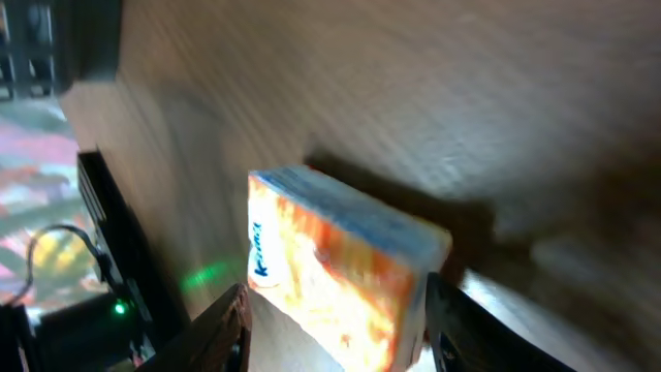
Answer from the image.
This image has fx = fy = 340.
Which is nearer to the camera, would you say: pixel (476, 311) or pixel (133, 179)?
Answer: It looks like pixel (476, 311) is nearer.
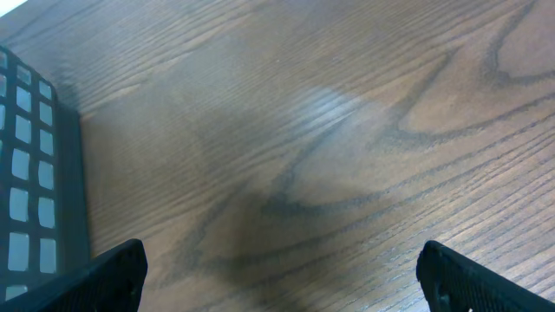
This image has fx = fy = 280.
Which is nearer to the camera, would you say: pixel (335, 31) or pixel (515, 90)?
Answer: It looks like pixel (515, 90) is nearer.
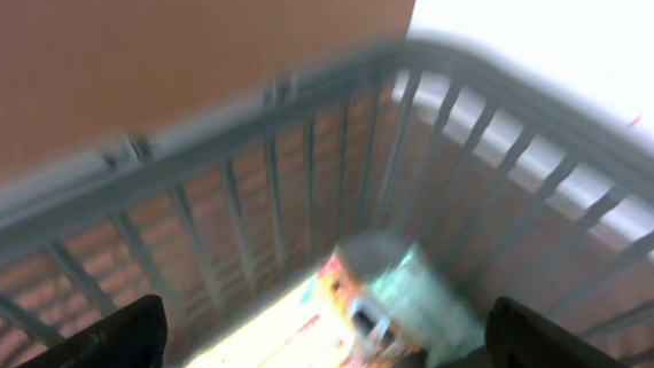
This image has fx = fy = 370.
Which is nearer to the camera, would you say: pixel (189, 127) or pixel (571, 325)?
Answer: It looks like pixel (189, 127) is nearer.
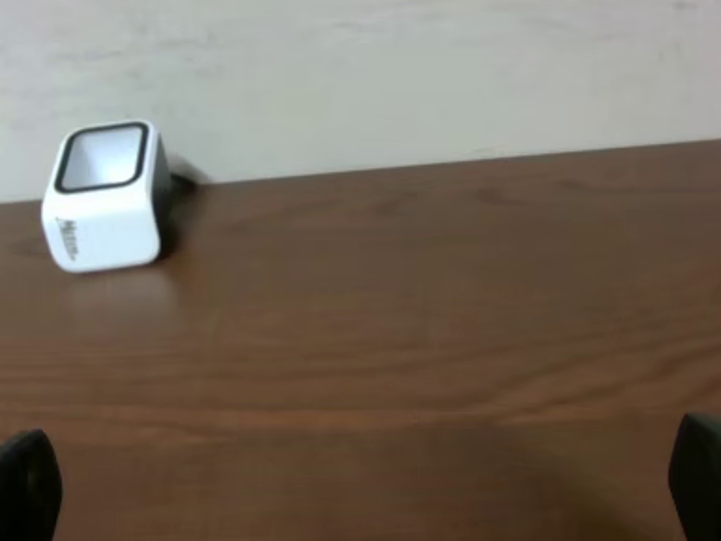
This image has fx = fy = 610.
Which is nearer to the camera, would you say: pixel (603, 124) or pixel (592, 373)?
Answer: It looks like pixel (592, 373) is nearer.
